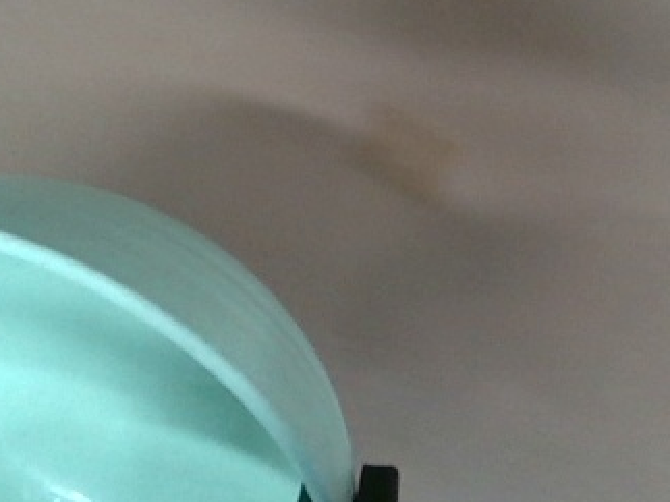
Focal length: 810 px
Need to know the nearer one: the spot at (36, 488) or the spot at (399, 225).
the spot at (36, 488)
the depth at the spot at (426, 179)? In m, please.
0.246 m
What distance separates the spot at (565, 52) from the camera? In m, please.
0.217 m
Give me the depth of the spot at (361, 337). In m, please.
0.279 m
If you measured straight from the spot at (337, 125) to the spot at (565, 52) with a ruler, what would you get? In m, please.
0.072 m
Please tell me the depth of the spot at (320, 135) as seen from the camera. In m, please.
0.250 m
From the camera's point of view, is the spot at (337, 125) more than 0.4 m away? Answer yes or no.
no
